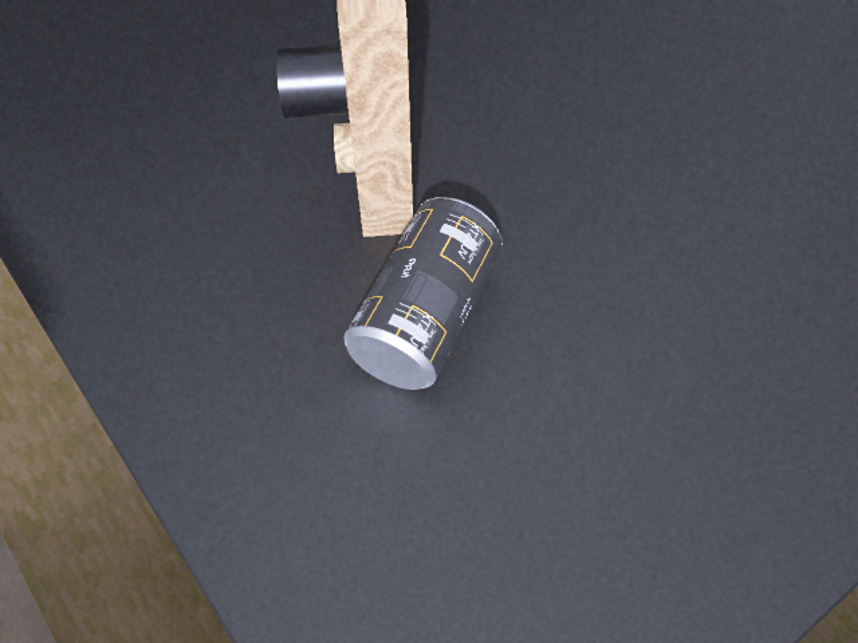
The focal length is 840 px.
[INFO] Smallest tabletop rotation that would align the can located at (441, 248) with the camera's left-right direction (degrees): 65
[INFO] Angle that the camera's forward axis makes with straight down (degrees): 31
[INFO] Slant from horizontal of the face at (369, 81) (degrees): 90
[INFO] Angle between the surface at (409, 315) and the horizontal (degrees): 12
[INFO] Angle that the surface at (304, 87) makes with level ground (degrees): 56
